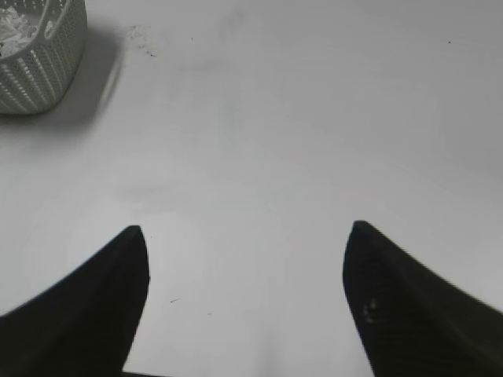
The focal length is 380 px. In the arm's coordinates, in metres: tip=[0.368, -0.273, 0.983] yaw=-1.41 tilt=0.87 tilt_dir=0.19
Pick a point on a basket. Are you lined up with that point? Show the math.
Basket: pixel (40, 54)
Going straight down, the gripper lands at: (255, 316)
Offset right in the picture ≈ -0.166 m
Offset up in the picture ≈ 0.193 m
Picture right, in the arm's axes = (cos(yaw), sin(yaw)) = (cos(-1.41), sin(-1.41)) = (0.160, -0.987)
Picture up, in the arm's axes = (-sin(yaw), cos(yaw)) = (0.987, 0.160)
Move = offset right × picture right + offset up × picture up = -0.166 × (0.160, -0.987) + 0.193 × (0.987, 0.160) = (0.164, 0.195) m
New position = tip + move = (0.368, -0.273) + (0.164, 0.195) = (0.532, -0.078) m
Distance to move = √(0.164² + 0.195²) = 0.255 m
Lined up (within 0.02 m)? 0.255 ≥ 0.02, so no
